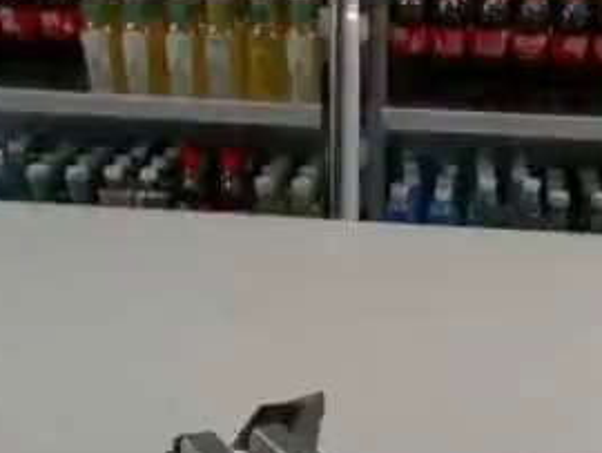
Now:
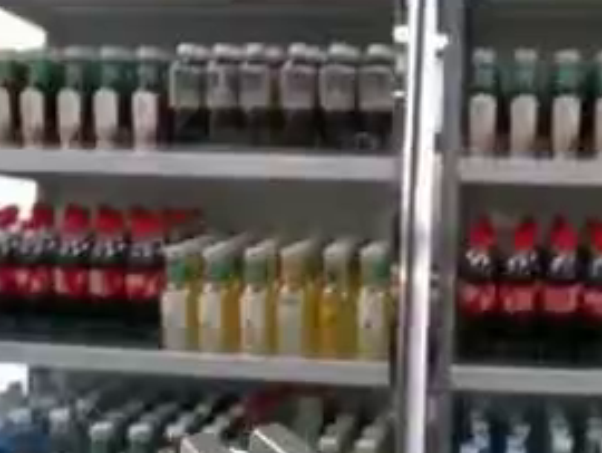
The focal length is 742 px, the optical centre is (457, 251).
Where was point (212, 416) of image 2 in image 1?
[149, 158]
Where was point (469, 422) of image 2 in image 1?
[400, 162]
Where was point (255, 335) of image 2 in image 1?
[184, 78]
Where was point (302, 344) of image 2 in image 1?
[232, 87]
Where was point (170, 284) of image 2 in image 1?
[88, 22]
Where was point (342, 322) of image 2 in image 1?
[272, 64]
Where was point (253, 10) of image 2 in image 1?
out of view
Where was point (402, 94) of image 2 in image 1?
out of view
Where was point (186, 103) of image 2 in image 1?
out of view
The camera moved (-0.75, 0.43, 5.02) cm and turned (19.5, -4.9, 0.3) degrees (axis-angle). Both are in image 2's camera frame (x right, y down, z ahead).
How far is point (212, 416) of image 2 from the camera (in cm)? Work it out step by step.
Match in image 1: (149, 158)
Lens distortion: small
Corrected for the turn = (149, 158) rotated by (-19.5, 4.9, -0.3) degrees = (217, 414)
Parallax in x = 217 - 212 = 5 px, too small to triangulate
Estimated depth ≈ 146.0 cm
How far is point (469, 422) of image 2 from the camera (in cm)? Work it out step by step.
Match in image 1: (400, 162)
Lens distortion: small
Corrected for the turn = (400, 162) rotated by (-19.5, 4.9, -0.3) degrees = (464, 418)
Parallax in x = 464 - 469 = -5 px, too small to triangulate
Estimated depth ≈ 144.0 cm
